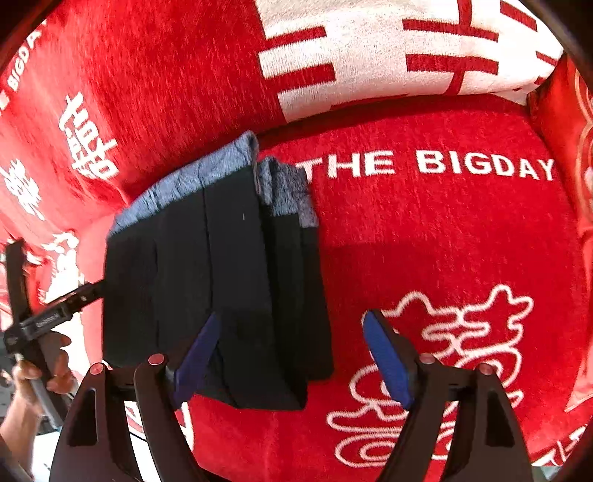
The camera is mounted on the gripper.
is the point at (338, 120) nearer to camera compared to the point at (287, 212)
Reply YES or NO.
NO

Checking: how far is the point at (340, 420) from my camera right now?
154 millimeters

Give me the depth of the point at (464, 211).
167 millimeters

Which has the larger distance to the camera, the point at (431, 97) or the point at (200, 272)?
the point at (431, 97)

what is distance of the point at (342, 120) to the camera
226 millimeters

